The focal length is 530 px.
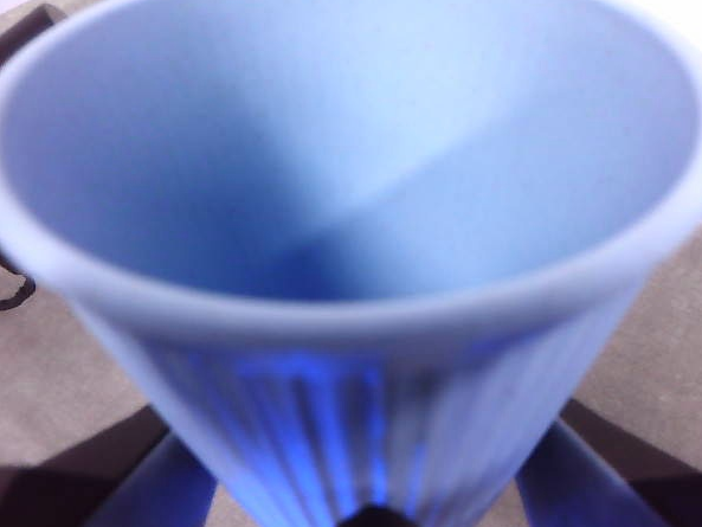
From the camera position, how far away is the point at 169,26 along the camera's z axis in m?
0.089

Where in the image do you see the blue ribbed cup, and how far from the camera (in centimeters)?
(359,222), 12.4 centimeters

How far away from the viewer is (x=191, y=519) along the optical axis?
10.0cm

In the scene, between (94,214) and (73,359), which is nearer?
(94,214)

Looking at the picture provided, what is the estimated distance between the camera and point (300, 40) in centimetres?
9.9

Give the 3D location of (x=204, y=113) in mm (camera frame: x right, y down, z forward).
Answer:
(-26, -27, 97)

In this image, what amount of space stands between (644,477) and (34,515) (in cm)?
8.0

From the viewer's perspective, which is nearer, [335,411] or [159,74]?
[335,411]

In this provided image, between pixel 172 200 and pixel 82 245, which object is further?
pixel 172 200

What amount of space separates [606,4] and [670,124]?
0.024m

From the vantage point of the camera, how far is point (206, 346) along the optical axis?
0.048m

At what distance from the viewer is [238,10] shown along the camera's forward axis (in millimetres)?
93

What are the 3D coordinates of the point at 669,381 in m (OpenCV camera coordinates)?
(0.233, 0.087, 0.384)

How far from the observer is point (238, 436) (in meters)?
0.063

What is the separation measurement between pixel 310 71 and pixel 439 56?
24mm

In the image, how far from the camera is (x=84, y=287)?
1.94 inches

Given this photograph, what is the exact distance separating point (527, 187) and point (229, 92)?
0.057 m

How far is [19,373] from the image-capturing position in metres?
0.395
